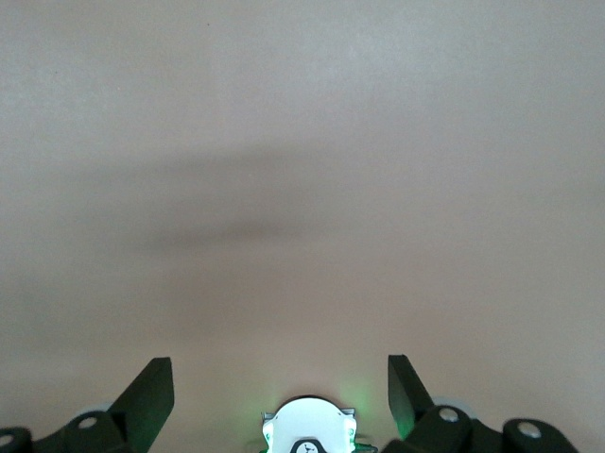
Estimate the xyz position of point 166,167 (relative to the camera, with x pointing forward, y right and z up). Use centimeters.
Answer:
(57.5, -21.8, 9.6)

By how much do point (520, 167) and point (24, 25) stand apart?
75.6cm

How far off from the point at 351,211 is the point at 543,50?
354 millimetres

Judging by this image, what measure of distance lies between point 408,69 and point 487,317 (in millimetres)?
453

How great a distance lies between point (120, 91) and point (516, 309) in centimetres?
75.0

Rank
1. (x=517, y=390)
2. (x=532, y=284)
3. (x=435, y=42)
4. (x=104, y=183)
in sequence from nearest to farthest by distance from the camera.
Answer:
1. (x=435, y=42)
2. (x=104, y=183)
3. (x=532, y=284)
4. (x=517, y=390)

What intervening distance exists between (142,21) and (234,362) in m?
0.590

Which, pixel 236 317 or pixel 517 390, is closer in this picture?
pixel 236 317

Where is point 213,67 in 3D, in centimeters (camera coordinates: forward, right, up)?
(52.4, -13.2, 23.2)

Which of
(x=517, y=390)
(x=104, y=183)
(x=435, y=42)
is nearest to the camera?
(x=435, y=42)

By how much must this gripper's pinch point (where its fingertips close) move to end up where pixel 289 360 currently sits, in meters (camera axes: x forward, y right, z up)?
(0.535, -0.018, -0.193)

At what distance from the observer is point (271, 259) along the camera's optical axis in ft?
2.058

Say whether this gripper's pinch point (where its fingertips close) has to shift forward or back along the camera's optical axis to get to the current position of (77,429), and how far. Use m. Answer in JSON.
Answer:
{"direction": "back", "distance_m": 0.064}

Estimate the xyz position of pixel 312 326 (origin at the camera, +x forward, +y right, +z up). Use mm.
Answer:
(672, 14, -180)

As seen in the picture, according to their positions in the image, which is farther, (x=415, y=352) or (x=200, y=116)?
(x=415, y=352)

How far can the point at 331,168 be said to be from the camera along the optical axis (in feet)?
1.878

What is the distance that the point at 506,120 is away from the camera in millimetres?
543

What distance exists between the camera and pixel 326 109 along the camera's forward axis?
542 mm

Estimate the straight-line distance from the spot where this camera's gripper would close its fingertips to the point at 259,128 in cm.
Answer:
44.6

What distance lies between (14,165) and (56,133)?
9.3 centimetres

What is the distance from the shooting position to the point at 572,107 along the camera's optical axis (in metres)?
0.534

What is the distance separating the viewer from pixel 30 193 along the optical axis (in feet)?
1.944

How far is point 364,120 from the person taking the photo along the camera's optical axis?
1.794 ft

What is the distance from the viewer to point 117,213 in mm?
602

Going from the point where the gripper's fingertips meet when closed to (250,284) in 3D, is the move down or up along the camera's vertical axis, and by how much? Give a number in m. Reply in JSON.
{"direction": "down", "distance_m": 0.040}

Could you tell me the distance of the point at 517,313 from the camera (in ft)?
2.153

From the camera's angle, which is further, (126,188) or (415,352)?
(415,352)
